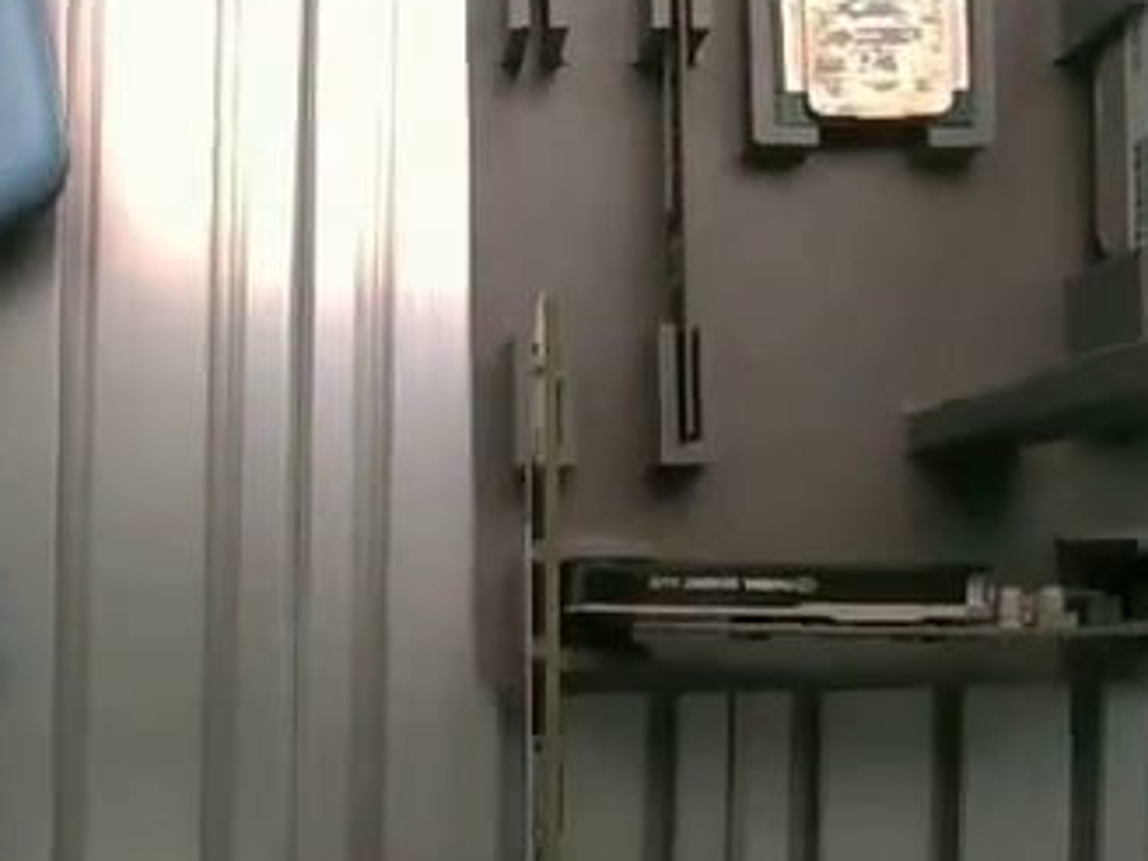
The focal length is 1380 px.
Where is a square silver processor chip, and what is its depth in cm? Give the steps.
Position in the image: (880, 15)
Endpoints: (803, 36), (957, 36)
Size in pixels = 957 - 803 = 154 px
Real size ≈ 4.1 cm
Distance = focal length * real size / size in pixels = 1380 * 4.1 / 154 = 36.7 cm
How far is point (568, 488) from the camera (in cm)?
36.5
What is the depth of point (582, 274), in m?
0.366
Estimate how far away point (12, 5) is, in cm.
33.4
